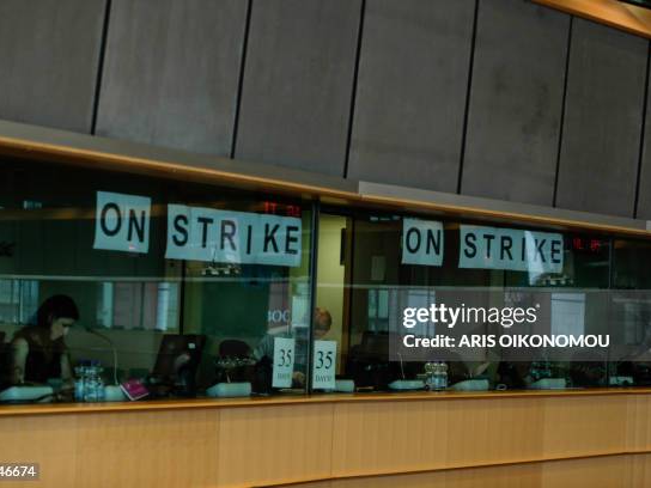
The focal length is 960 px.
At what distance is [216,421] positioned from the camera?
7.49 metres

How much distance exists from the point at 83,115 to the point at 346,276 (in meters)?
2.95

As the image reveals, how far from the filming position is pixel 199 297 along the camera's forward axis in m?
7.63

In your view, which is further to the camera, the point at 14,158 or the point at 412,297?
the point at 412,297

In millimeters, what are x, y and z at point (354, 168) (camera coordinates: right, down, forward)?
(258, -668, 8462)

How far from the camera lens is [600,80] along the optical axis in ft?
33.4

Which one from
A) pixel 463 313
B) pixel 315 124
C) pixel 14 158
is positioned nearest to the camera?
pixel 14 158

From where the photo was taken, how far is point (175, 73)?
23.7ft

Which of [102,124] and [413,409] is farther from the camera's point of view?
[413,409]

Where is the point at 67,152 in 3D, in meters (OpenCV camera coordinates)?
(-1.75, -0.62, 6.53)

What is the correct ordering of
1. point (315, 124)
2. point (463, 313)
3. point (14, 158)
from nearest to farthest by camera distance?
point (14, 158)
point (315, 124)
point (463, 313)

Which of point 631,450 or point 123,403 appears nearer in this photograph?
point 123,403

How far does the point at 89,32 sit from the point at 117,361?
2.39 meters

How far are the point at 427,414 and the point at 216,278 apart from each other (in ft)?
8.40

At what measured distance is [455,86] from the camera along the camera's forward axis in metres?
9.09

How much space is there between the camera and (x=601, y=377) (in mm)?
10695

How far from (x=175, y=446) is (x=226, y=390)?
0.79 m

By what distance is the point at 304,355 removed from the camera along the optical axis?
837 cm

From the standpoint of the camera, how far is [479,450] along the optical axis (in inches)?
366

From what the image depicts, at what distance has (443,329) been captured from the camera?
31.0 ft

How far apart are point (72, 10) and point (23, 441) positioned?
9.61 ft

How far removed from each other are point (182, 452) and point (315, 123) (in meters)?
2.91

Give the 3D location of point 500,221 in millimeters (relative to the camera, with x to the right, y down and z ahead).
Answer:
(1782, -225, 9794)
